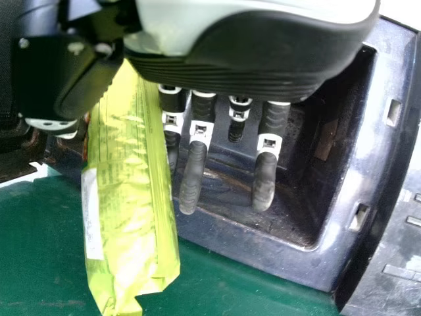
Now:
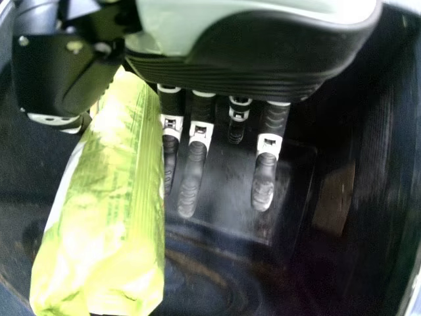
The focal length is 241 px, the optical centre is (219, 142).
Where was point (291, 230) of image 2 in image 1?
[301, 160]
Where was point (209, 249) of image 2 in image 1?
[241, 172]
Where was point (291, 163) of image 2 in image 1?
[304, 110]
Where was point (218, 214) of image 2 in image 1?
[248, 146]
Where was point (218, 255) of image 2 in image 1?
[248, 175]
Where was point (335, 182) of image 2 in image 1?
[329, 129]
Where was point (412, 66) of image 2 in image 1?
[365, 76]
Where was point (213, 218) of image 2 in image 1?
[244, 149]
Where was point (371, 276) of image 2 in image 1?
[332, 181]
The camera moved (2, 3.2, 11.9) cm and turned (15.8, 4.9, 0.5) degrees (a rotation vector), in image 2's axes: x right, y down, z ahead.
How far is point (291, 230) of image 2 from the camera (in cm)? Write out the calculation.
In image 1: (301, 160)
Lens distortion: too large to triangulate
Depth by eye ≈ 32.4 cm
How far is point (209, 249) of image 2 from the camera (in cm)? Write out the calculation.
In image 1: (241, 172)
Lens distortion: too large to triangulate
Depth by eye ≈ 32.5 cm
